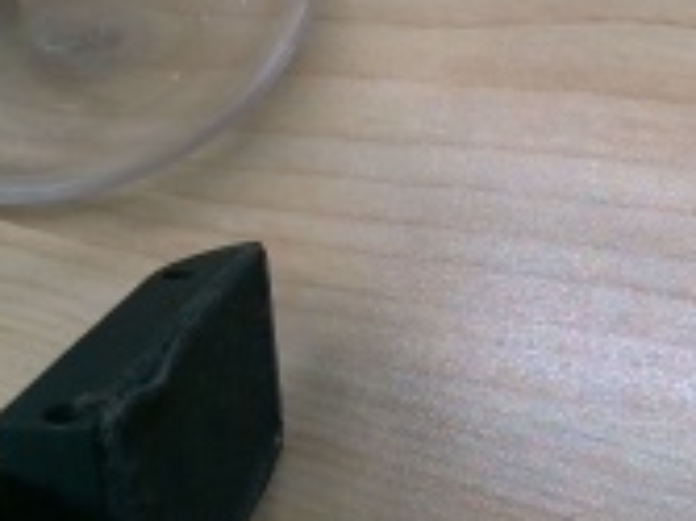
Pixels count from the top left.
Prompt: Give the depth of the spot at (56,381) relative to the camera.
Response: 7.2 cm

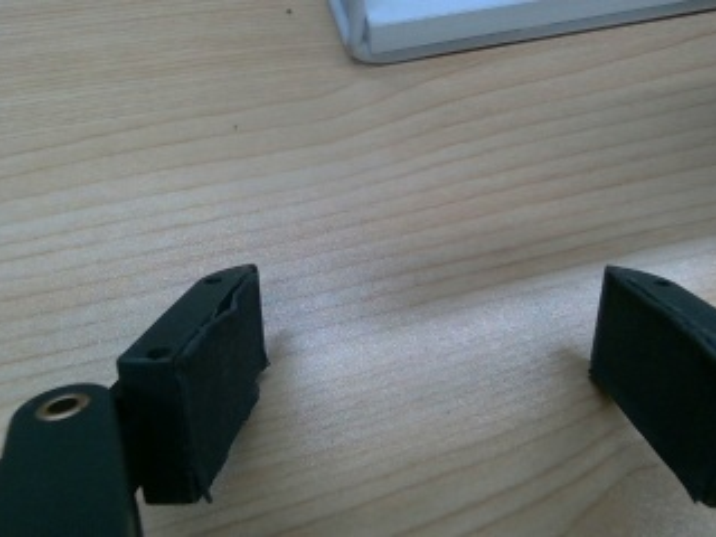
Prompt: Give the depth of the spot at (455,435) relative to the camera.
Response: 9.7 cm

